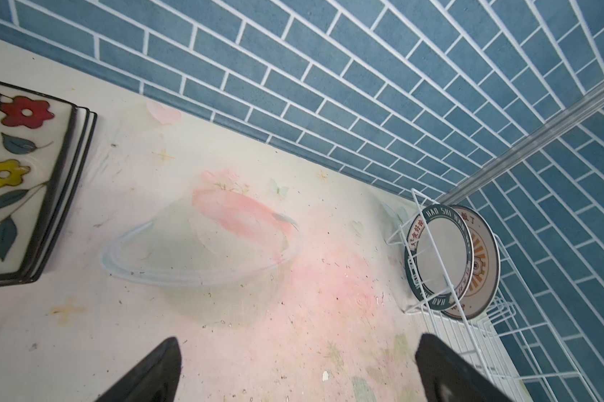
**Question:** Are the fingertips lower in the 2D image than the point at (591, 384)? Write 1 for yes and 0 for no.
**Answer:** 0

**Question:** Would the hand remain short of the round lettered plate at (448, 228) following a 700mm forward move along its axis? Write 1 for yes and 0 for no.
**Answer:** 0

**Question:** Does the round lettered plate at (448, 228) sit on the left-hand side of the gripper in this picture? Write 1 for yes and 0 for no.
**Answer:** 0

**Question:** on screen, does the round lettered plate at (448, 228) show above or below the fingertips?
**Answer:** above

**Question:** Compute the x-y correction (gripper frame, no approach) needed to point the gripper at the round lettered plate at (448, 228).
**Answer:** 274mm to the right; 141mm down

